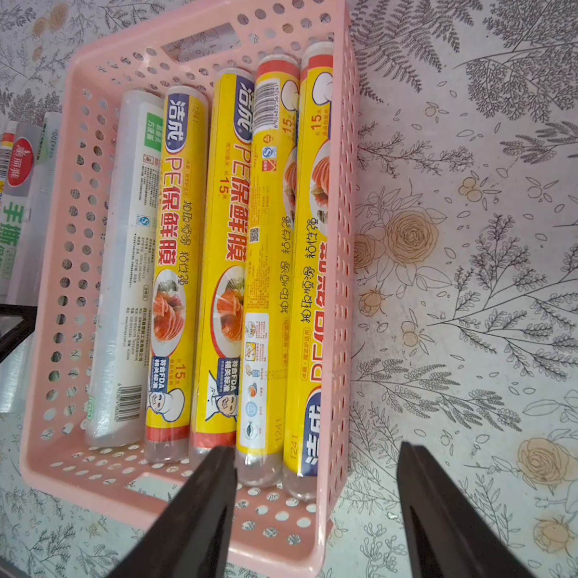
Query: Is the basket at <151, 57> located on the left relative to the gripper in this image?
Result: yes
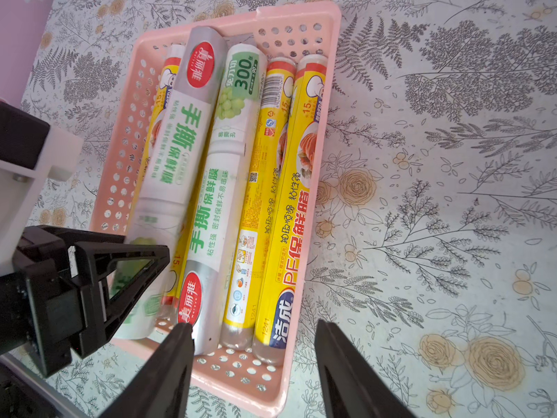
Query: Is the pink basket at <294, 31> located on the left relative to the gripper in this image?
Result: no
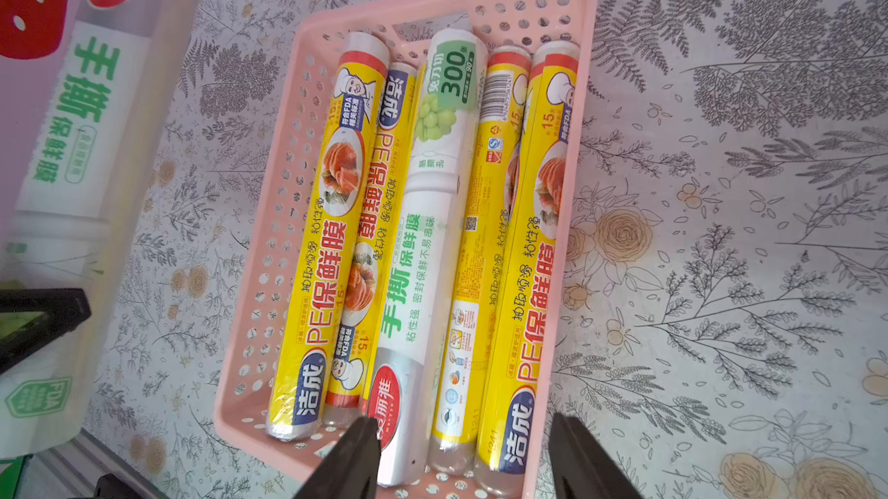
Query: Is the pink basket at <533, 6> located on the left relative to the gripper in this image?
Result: no
